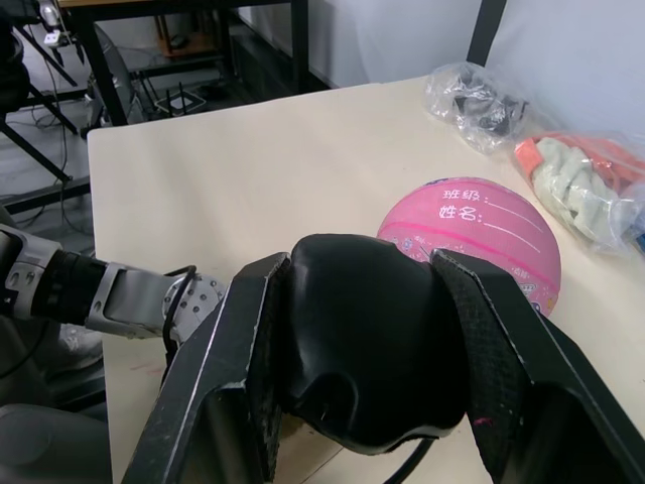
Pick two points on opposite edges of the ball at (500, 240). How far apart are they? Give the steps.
True size: about 14.5 cm
Edges: (402, 198), (560, 266)
Size in the image = sqrt((560 - 402)^2 + (266 - 198)^2) = 172 px
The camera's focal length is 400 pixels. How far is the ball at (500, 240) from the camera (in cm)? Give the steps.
Distance = focal length * true size / size in the image = 400 * 14.5 / 172 = 33.7 cm
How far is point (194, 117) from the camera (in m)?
0.774
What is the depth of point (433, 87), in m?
0.760
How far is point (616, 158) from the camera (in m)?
0.581
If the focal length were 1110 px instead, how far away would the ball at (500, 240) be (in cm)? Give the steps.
Distance = focal length * true size / size in the image = 1110 * 14.5 / 172 = 93.6 cm
